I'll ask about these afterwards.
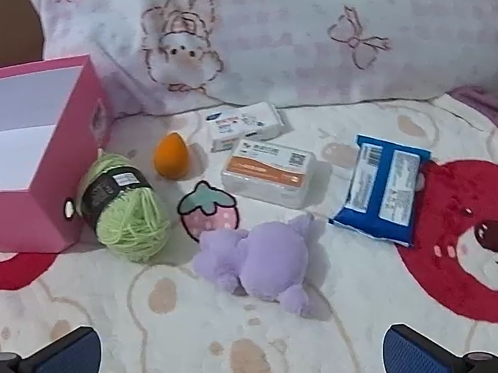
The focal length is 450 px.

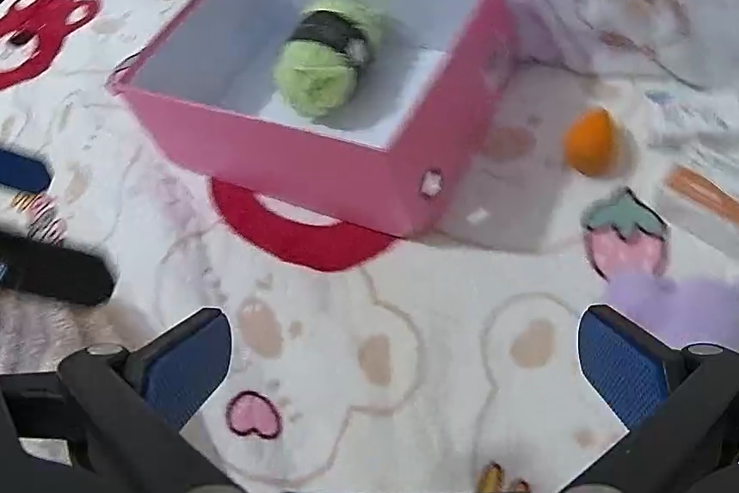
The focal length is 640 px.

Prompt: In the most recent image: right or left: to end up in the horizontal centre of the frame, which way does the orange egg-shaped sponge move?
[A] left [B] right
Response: A

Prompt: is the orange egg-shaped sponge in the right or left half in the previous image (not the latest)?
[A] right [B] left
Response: B

